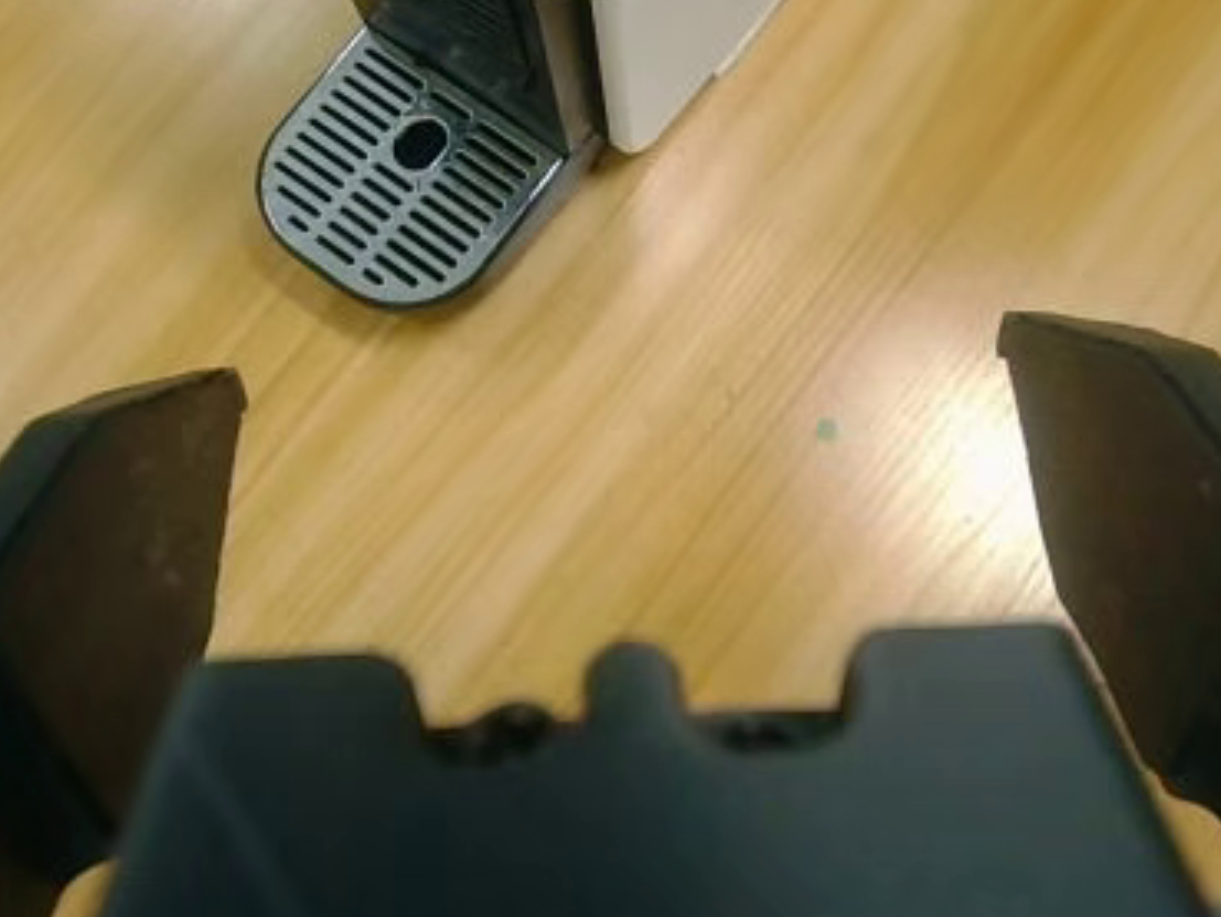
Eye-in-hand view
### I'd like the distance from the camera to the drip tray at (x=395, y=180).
0.312 m

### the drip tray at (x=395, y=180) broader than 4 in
No

